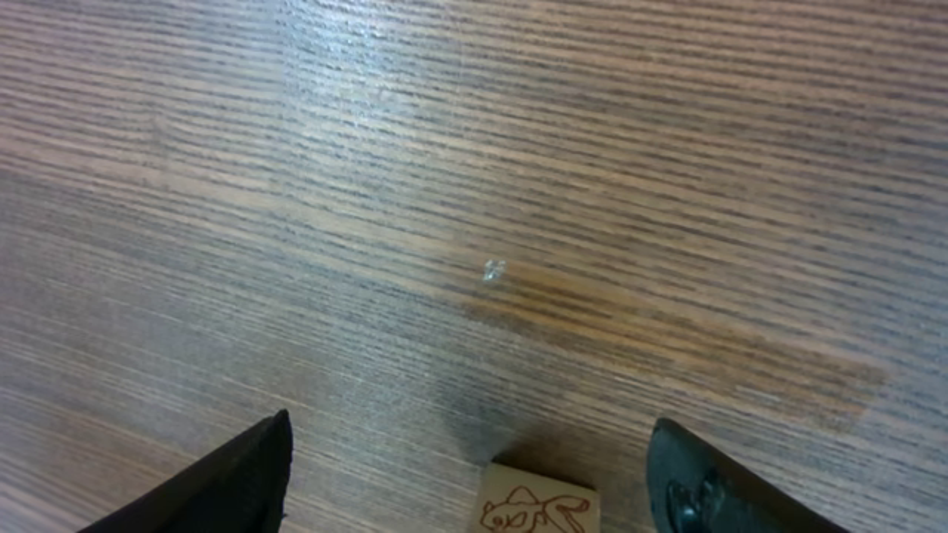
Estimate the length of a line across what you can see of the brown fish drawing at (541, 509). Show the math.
Actual size ≈ 2.6 cm
Endpoints: (485, 509), (587, 509)
Size in pixels = 587 - 485 = 102 px
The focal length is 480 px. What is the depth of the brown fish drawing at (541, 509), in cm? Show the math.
Depth = focal length × actual size / size in pixels = 480 × 2.6 / 102 = 12.2 cm
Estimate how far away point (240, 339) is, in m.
0.147
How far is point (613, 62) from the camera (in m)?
0.103
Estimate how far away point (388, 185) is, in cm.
12.2
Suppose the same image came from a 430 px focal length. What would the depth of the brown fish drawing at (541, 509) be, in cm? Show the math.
Depth = focal length × actual size / size in pixels = 430 × 2.6 / 102 = 11.0 cm
